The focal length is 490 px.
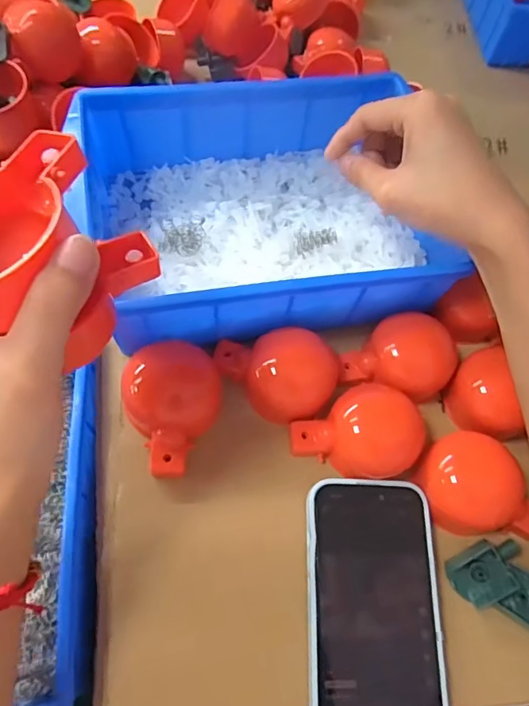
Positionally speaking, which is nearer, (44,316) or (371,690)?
(44,316)

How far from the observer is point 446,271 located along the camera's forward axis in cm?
30.2

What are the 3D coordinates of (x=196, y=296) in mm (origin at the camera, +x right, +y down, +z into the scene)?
(-41, -34, 298)

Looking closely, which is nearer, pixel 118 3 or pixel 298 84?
pixel 298 84

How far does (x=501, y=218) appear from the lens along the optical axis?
0.262m

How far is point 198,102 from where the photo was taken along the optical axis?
0.360 m

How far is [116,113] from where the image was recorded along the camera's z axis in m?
0.351

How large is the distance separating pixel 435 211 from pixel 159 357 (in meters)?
0.185

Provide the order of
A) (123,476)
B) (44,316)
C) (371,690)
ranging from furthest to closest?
1. (123,476)
2. (371,690)
3. (44,316)

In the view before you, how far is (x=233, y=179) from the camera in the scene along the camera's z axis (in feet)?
1.285

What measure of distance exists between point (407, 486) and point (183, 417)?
147 millimetres

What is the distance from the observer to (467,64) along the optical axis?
2.078ft

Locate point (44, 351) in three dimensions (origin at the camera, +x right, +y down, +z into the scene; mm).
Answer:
(-78, 0, 174)

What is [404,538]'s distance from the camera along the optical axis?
0.973 feet

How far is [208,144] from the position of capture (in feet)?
1.276

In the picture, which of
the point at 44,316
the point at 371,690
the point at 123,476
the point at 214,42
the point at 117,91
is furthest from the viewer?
the point at 214,42

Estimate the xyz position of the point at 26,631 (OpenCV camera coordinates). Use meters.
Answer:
(-0.138, 0.161, 0.285)

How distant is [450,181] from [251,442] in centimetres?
19.6

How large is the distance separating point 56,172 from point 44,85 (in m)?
0.327

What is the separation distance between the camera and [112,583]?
278mm

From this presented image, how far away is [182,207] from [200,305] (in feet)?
0.367

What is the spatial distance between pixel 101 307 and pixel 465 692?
0.292 m

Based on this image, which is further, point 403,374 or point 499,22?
point 499,22
